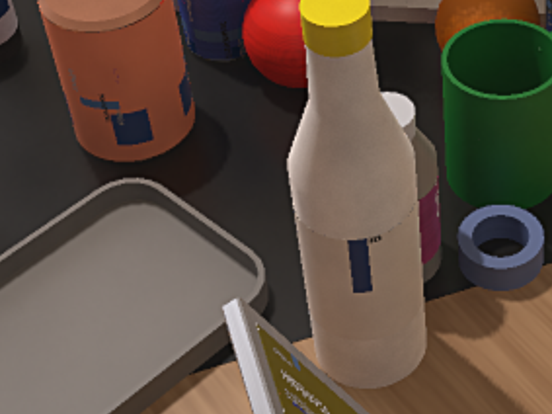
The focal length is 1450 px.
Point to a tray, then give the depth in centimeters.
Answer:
(69, 334), 80.7 centimeters

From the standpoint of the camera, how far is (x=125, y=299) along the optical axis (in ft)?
2.69

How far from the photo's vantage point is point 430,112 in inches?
35.51

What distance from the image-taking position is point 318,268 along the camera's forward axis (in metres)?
0.70

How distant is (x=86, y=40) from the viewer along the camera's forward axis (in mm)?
827

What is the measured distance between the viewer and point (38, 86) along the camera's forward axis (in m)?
0.96

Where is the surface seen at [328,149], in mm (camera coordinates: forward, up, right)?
(652, 26, 24)

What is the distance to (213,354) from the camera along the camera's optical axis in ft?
2.59

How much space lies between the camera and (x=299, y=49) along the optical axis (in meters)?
0.88

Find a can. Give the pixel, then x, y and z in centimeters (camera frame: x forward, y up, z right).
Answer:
[118,55], at (83.5, 8.6, -8.9)

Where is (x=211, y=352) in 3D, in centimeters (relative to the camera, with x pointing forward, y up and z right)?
(78.7, -7.7, -3.4)

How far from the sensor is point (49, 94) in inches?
37.50
